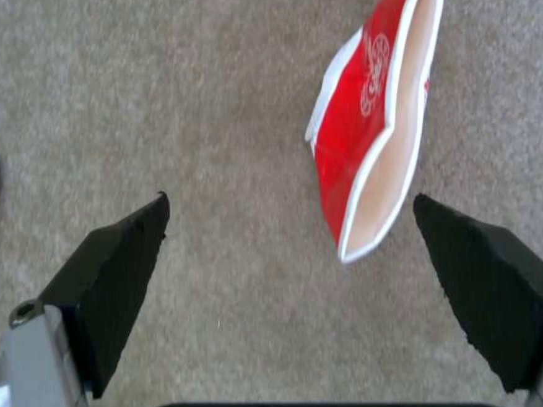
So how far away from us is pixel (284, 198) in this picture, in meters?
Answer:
0.267 m
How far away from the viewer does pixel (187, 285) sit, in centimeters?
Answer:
28.0 cm
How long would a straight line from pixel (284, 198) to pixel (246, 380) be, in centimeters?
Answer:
13.1 cm
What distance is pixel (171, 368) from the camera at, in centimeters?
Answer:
28.3 cm
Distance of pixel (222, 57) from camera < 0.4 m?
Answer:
yes
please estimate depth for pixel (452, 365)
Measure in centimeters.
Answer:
24.7 cm
